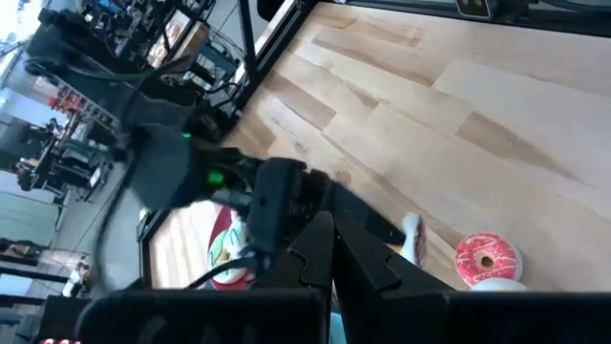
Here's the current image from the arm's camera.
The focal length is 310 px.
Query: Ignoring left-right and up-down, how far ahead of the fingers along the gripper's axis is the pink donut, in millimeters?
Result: 118 mm.
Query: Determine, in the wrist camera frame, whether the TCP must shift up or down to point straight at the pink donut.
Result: Down.
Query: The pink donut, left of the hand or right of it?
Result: Right.
